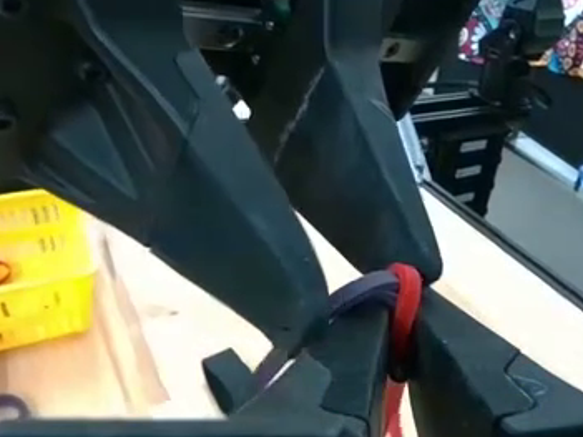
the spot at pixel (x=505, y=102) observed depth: 73 centimeters
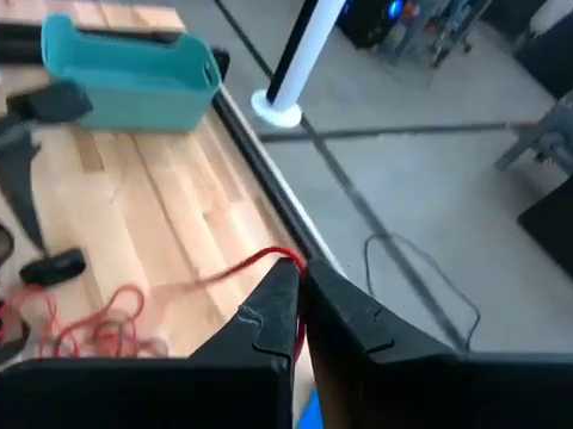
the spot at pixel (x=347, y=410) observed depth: 7 centimeters
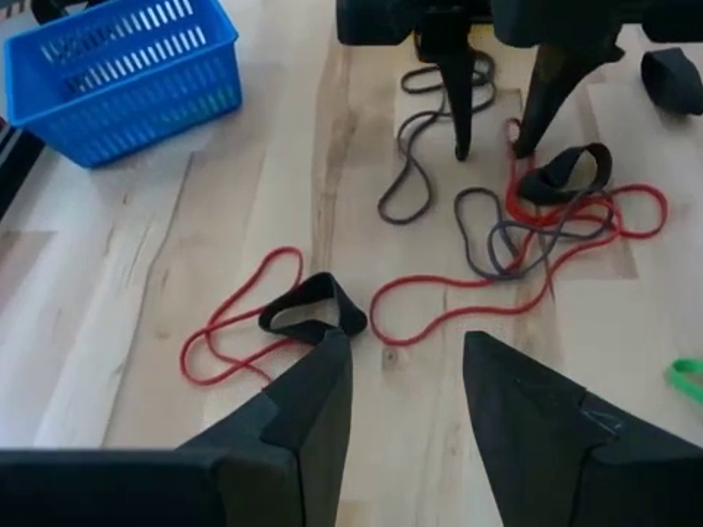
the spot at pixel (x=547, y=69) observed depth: 26 centimeters
